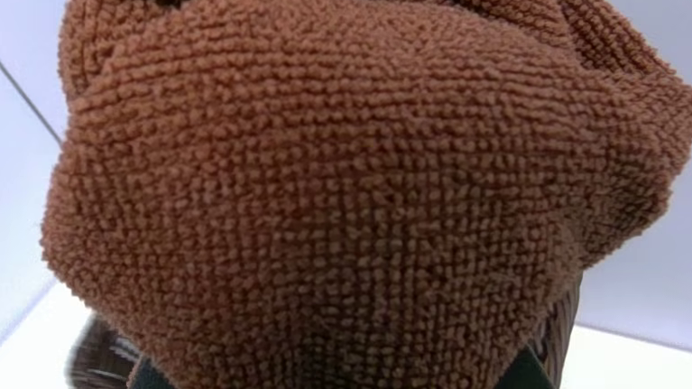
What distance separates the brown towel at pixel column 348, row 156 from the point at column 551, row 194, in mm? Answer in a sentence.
From the brown towel at pixel column 348, row 156 to the point at column 551, row 194 it is 23 mm.
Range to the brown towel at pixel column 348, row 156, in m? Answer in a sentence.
The camera sees the brown towel at pixel column 348, row 156 at a depth of 0.057 m.
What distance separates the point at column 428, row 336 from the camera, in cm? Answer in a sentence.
The range from the camera to the point at column 428, row 336 is 6.5 cm.
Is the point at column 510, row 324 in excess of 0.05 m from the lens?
Yep.
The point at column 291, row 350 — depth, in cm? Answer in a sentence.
From the viewpoint of this photo, the point at column 291, row 350 is 6.4 cm away.
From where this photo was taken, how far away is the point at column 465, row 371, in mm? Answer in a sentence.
Relative to the camera, the point at column 465, row 371 sits at a depth of 68 mm.
